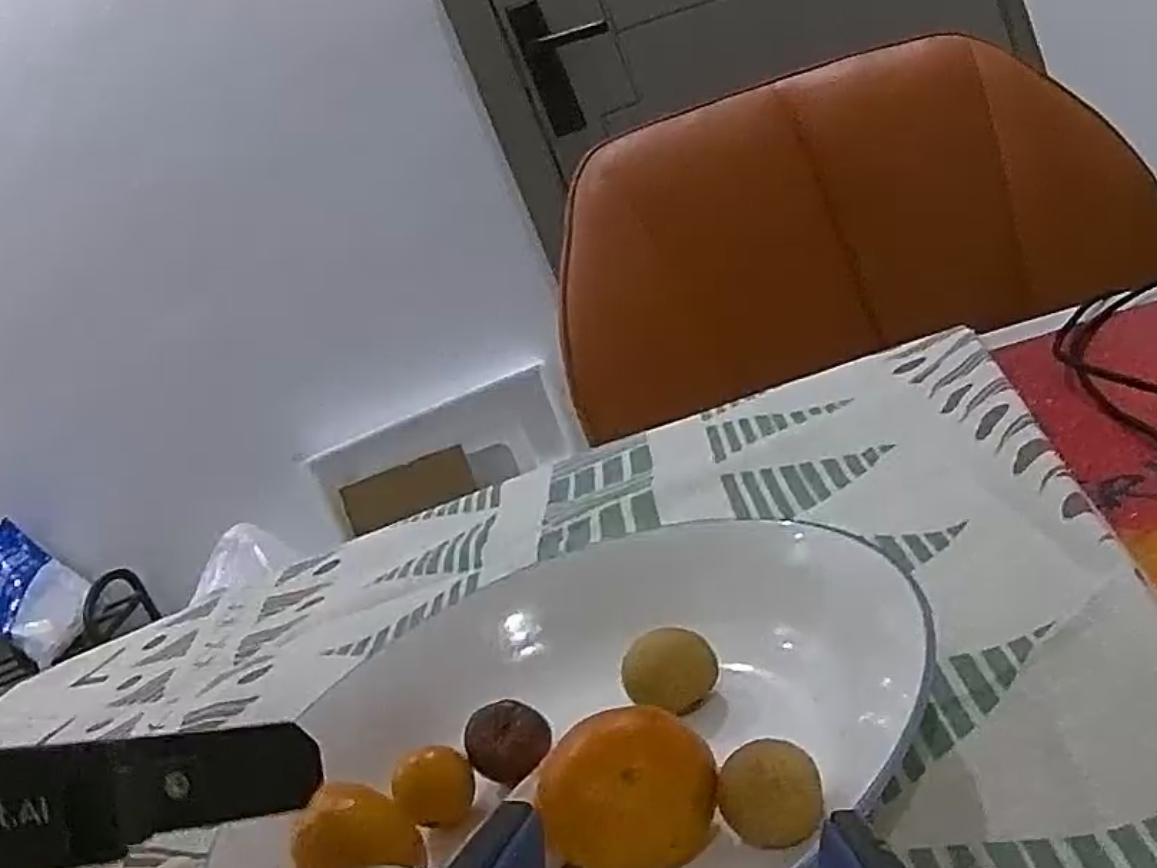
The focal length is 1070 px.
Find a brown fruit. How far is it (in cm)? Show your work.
Position in the image: (511, 740)
Edges: (475, 770), (536, 709)
Span in the image = sqrt((536 - 475)^2 + (770 - 709)^2) = 86 px
True span ≈ 2.5 cm
Depth = focal length * true span / span in the image = 1070 * 2.5 / 86 = 31.1 cm
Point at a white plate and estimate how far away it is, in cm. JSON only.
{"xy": [790, 582], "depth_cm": 31.3}
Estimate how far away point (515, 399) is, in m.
1.782
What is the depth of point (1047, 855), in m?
0.220
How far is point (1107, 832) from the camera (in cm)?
21.7
